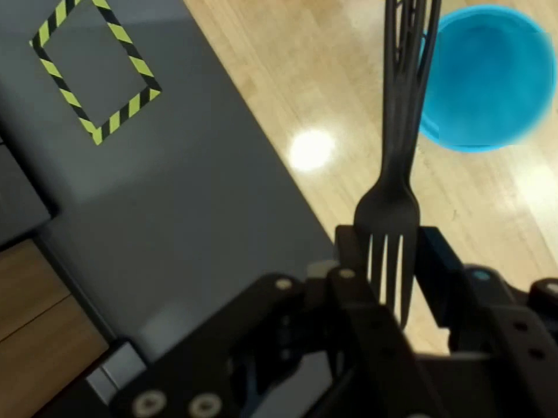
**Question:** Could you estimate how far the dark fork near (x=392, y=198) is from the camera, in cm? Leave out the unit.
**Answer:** 16.5

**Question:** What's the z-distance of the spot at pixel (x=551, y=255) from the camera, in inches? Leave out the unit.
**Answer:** 13.6

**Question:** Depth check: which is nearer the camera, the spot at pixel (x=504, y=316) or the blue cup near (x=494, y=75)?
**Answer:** spot at pixel (x=504, y=316)

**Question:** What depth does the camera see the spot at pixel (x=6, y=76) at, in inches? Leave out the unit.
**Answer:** 78.4

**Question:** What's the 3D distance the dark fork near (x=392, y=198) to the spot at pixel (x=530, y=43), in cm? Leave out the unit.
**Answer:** 12.4

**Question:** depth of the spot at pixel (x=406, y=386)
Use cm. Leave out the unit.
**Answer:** 7.3

